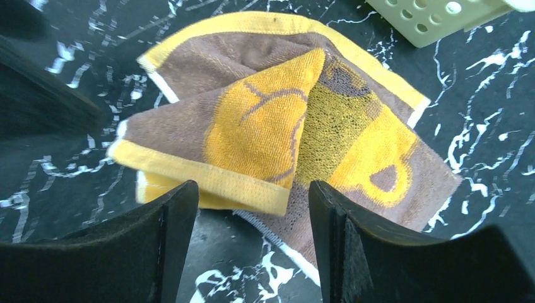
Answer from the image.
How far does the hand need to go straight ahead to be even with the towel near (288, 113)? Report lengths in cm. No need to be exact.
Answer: 4 centimetres ahead.
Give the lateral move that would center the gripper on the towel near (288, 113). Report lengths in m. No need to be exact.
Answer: About 0.02 metres right, I think.
